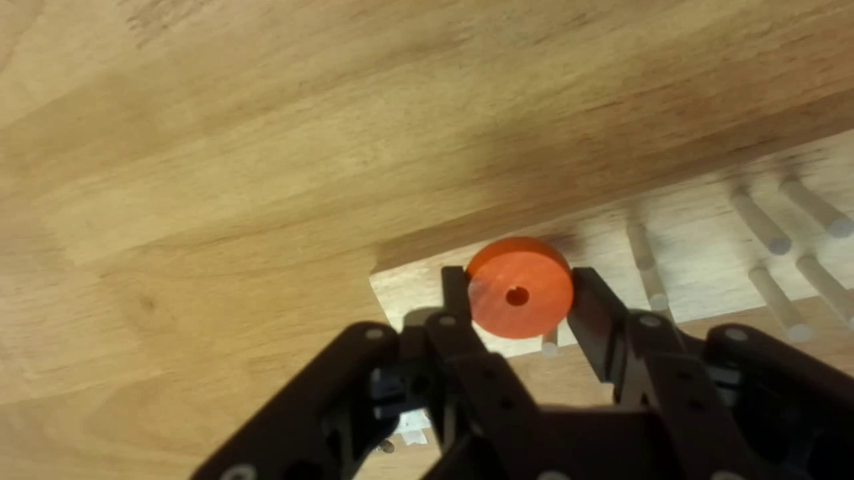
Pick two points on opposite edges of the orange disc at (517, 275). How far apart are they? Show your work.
Actual size ~ 3.4 cm
Edges: (511, 238), (528, 337)
Apparent size = sqrt((528 - 511)**2 + (337 - 238)**2) = 100 px
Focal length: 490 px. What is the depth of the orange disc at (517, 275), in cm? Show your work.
Distance = focal length * actual size / apparent size = 490 * 3.4 / 100 = 16.7 cm
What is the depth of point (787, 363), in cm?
10.7
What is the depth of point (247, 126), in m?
0.211
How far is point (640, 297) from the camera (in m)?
0.185
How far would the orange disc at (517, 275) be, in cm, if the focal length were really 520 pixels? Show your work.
Distance = focal length * actual size / apparent size = 520 * 3.4 / 100 = 17.7 cm
